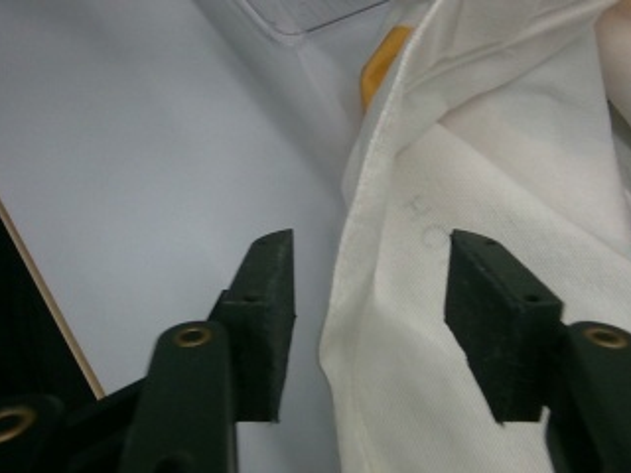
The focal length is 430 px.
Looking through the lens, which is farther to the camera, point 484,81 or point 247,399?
point 484,81

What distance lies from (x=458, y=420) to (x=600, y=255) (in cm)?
6.7

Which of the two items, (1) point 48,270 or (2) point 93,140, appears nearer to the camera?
(1) point 48,270

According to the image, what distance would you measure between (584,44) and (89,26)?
0.669 feet

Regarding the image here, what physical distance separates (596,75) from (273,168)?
134mm

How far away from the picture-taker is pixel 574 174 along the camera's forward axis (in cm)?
15.2

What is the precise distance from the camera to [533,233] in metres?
0.135

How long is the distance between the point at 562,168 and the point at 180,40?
166 mm

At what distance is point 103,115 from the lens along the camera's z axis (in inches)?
6.67

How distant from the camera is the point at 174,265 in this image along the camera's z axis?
148 millimetres

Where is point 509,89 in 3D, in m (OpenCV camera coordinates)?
(0.075, -0.057, 0.160)

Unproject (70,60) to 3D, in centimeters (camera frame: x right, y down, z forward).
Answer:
(-10.0, -7.2, 17.8)

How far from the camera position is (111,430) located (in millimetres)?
61

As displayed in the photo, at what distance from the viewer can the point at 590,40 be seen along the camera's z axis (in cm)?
16.3

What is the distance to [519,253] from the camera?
0.134 metres

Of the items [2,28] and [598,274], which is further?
[2,28]

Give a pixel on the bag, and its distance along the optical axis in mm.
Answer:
(513, 138), 157 mm

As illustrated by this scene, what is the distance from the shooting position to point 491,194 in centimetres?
14.3
